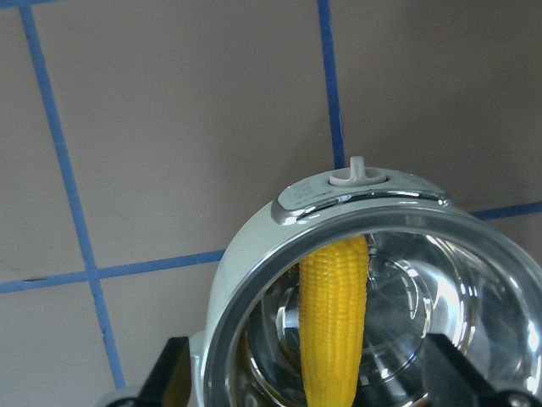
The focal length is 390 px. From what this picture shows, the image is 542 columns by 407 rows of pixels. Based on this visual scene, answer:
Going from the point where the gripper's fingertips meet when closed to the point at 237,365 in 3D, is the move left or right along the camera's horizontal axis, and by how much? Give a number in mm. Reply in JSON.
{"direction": "left", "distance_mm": 37}

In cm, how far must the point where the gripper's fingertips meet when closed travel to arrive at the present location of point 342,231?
8.8

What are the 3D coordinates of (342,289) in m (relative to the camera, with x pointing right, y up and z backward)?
(0.047, -0.061, -0.273)

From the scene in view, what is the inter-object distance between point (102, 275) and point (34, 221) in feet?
0.251

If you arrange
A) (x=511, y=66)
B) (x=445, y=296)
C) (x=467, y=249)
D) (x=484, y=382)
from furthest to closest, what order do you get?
(x=511, y=66), (x=445, y=296), (x=467, y=249), (x=484, y=382)

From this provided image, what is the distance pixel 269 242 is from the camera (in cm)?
24.3

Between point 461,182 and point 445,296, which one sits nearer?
point 445,296

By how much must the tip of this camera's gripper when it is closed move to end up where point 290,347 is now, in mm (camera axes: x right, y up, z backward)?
(2, -63, -170)

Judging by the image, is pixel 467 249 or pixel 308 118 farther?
pixel 308 118

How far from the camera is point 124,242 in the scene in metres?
0.358

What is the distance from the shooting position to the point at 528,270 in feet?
0.781

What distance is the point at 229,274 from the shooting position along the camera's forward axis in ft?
0.862

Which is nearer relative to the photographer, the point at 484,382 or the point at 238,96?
the point at 484,382

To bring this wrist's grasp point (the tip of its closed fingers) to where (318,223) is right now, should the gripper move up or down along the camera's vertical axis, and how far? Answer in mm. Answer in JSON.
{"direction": "up", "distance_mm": 46}

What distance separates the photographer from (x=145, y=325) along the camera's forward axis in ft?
1.228

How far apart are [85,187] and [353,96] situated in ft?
0.817

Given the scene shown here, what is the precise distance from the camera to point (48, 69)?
326 mm

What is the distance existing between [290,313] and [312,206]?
0.121 m

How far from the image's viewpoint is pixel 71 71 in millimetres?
328

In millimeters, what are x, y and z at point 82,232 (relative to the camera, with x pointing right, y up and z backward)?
(-174, -27, -354)

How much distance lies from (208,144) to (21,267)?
0.679 ft

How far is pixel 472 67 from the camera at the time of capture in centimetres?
34.2

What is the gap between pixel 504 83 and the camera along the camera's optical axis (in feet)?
1.135

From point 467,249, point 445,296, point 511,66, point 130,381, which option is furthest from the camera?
point 130,381

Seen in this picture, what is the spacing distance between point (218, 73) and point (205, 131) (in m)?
0.051

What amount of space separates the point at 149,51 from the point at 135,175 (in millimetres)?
106

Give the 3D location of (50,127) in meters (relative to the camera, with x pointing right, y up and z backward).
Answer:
(-0.193, 0.064, -0.336)
